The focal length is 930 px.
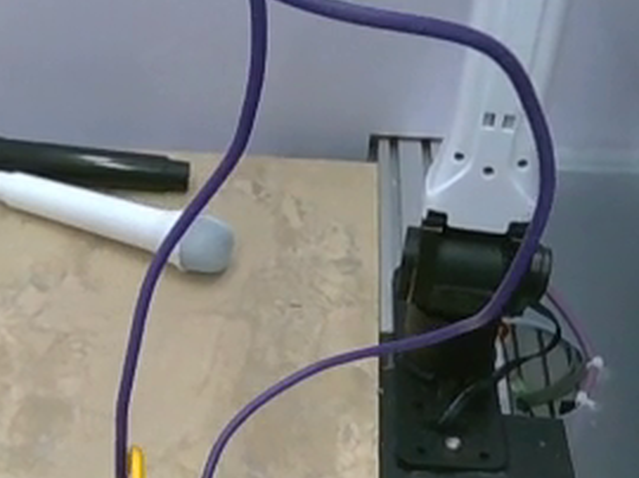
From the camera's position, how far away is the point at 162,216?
2.449 ft

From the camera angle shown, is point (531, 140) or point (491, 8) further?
point (531, 140)

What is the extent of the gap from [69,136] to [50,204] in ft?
0.49

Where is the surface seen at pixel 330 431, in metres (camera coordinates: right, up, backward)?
(0.007, -0.133, -0.631)

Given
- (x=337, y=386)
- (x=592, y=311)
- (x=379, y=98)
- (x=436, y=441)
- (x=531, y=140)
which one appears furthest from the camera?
(x=379, y=98)

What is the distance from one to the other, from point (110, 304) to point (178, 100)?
247 mm

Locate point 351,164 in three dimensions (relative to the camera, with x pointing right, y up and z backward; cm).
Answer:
(2.7, 6.7, -89.2)

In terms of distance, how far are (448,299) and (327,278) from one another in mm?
185

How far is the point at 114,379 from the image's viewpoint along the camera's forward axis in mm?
655

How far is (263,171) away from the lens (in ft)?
2.87

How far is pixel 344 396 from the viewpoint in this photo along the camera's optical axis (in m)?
0.66

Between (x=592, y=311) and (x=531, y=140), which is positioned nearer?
(x=531, y=140)

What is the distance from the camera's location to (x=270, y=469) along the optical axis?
0.60 m

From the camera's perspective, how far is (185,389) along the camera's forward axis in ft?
2.14

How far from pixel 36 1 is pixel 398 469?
1.723 feet

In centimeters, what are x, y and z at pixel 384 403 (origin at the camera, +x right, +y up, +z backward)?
(4.5, -11.6, -65.1)

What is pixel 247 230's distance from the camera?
803mm

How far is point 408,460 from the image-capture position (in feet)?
1.99

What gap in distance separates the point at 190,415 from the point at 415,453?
15.6 cm

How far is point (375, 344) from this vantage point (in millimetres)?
700

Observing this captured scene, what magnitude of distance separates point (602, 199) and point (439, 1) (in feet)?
0.72

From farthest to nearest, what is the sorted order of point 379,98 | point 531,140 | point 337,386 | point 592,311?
point 379,98 > point 592,311 > point 337,386 > point 531,140
